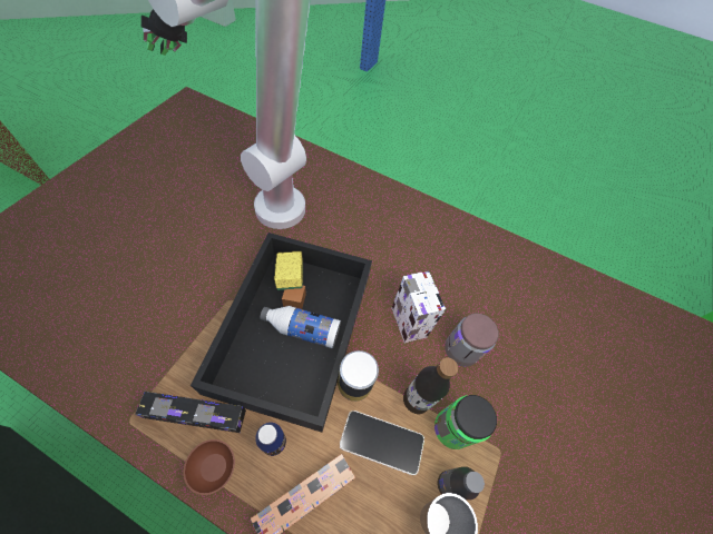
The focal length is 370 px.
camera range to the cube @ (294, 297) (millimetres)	845
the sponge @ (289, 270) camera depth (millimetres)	841
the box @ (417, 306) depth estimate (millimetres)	738
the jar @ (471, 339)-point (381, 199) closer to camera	jar @ (471, 339)
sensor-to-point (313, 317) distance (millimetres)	804
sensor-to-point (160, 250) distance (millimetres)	934
